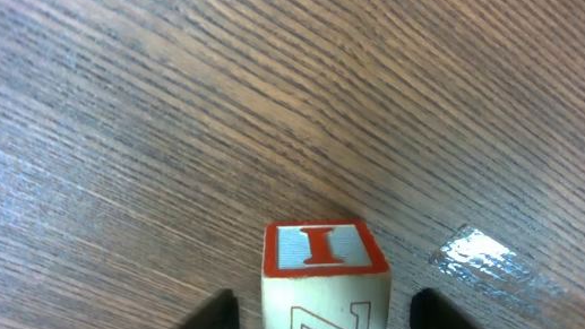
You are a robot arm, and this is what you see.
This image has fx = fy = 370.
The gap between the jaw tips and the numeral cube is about 1.8 centimetres.
